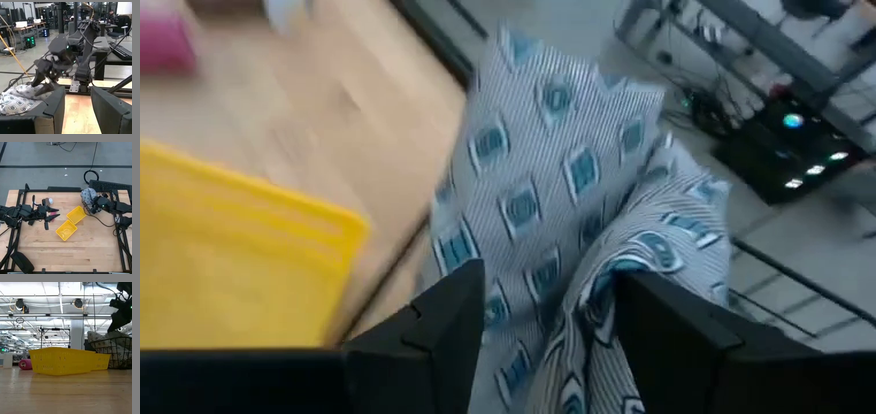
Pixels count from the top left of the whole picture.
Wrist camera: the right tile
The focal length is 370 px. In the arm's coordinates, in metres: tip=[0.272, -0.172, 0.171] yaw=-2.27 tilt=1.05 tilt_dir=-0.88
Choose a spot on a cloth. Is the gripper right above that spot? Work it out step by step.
Cloth: pixel (578, 197)
Where the gripper would land: (500, 327)
Error right in the picture ~ 0.017 m
Error up in the picture ~ 0.037 m
Picture right, in the arm's axes = (cos(yaw), sin(yaw)) = (cos(-2.27), sin(-2.27)) = (-0.644, -0.765)
Picture up, in the arm's axes = (-sin(yaw), cos(yaw)) = (0.765, -0.644)
Move = error right * picture right + error up * picture up = 0.017 * (-0.644, -0.765) + 0.037 * (0.765, -0.644) = (0.017, -0.037) m
Target = tip + move = (0.272, -0.172) + (0.017, -0.037) = (0.289, -0.209) m
Distance to move = sqrt(0.017**2 + (-0.037)**2) = 0.041 m
Lined up (within 0.02 m)? 0.041 >= 0.02, so no
